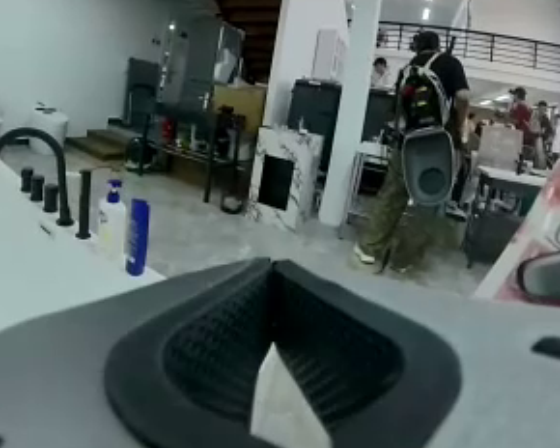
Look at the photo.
Could you work out the distance between the blue bottle at pixel (x=138, y=232) and the surface at (x=275, y=151) (meters)?
~1.82 m
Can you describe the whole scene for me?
This is a bright indoor space with a grey floor, a white pillar and a railing along an upper level. A person wearing a backpack stands with their back to the camera, and other people are further back among tables and equipment. In the foreground are the dark gripper and a white surface with a black faucet and a couple of bottles.
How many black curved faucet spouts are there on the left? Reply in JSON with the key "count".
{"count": 1}
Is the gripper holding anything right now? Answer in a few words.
No, it's empty.
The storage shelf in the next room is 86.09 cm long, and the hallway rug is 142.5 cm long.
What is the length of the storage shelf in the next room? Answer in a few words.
86.09 cm
